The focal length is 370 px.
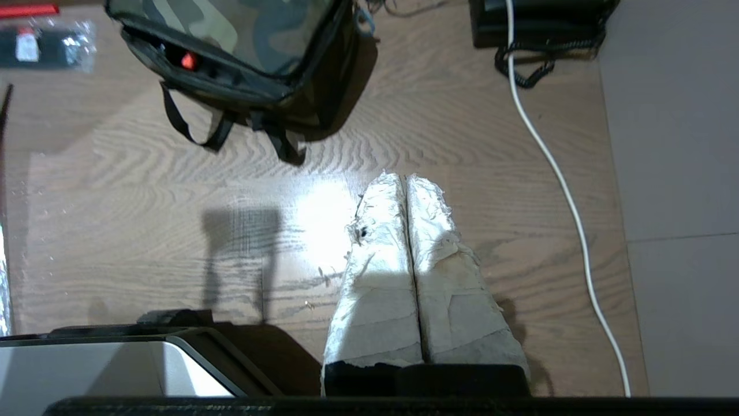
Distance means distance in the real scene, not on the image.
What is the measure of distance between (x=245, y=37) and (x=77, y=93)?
17.00 inches

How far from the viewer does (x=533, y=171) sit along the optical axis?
624mm

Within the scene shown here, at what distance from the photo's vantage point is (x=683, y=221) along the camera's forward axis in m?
0.48

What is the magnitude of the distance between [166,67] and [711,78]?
685mm

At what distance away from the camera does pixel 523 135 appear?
633mm

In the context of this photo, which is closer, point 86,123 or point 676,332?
point 676,332

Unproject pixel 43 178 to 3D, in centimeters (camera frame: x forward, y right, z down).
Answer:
(67.5, -59.6, -5.8)

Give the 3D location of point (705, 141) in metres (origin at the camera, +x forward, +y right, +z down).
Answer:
(0.435, 0.394, -0.081)

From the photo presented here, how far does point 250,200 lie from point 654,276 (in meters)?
0.64

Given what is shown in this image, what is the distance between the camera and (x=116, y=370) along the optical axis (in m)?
0.37

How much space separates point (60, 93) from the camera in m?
0.69

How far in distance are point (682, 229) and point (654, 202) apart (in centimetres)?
5.8

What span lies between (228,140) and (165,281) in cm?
26.6

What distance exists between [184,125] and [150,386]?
1.238 feet

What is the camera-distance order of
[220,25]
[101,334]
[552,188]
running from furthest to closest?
[552,188] > [220,25] > [101,334]

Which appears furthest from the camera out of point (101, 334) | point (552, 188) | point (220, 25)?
point (552, 188)

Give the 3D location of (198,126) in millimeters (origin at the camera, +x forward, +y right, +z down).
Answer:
(671, -310, -152)

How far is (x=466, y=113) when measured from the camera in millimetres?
645

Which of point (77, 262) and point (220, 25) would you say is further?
point (77, 262)

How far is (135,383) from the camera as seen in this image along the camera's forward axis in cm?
36.8

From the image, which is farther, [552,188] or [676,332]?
[552,188]

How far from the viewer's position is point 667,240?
1.670 feet

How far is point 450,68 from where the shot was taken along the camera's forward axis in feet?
2.16
